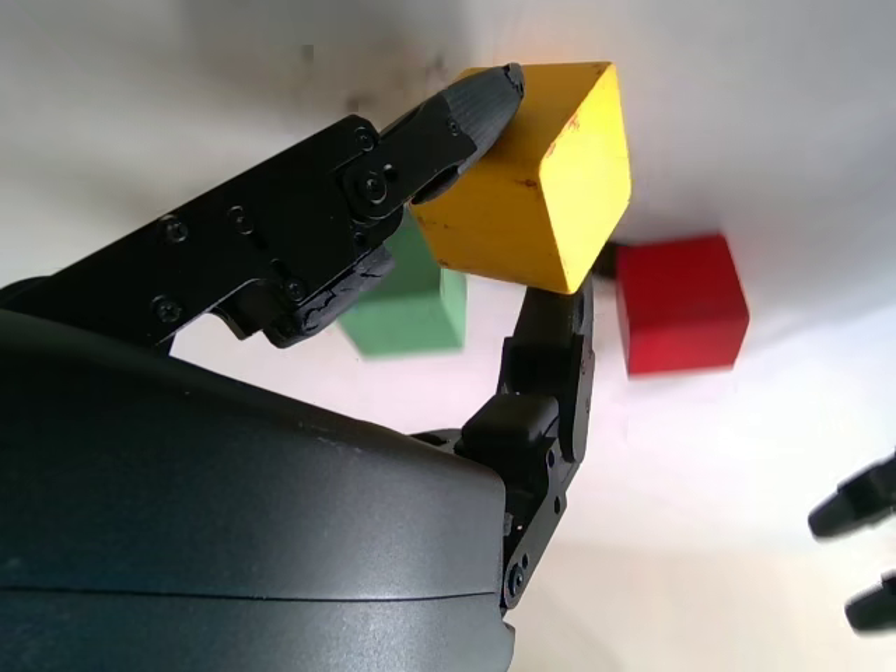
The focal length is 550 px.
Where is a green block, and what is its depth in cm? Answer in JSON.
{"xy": [415, 311], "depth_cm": 22.2}
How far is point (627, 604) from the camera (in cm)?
78.8
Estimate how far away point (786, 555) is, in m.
0.784
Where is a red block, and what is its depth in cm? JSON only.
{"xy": [682, 304], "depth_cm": 23.2}
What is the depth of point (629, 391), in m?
0.378
